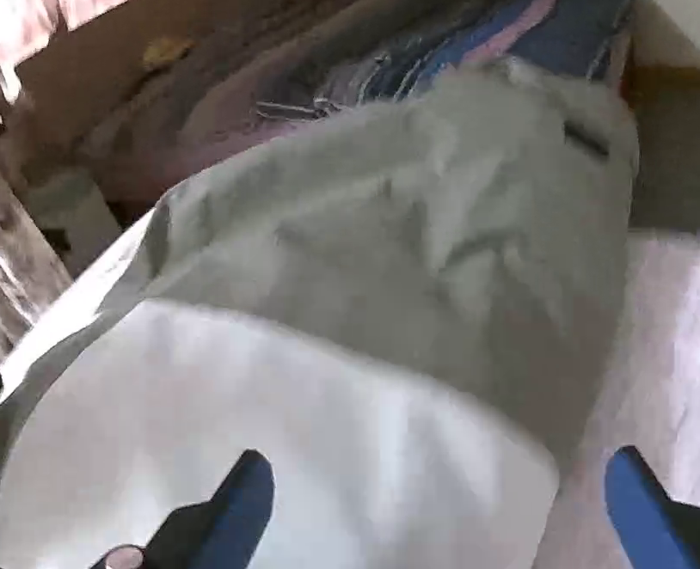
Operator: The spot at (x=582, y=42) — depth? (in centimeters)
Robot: 115.2 centimeters
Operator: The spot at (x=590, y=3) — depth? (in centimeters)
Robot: 143.2 centimeters
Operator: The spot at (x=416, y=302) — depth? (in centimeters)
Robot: 21.9 centimeters
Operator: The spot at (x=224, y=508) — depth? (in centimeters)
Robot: 8.9 centimeters
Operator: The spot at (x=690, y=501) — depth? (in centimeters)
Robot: 16.2 centimeters
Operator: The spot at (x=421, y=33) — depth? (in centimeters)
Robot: 151.1 centimeters
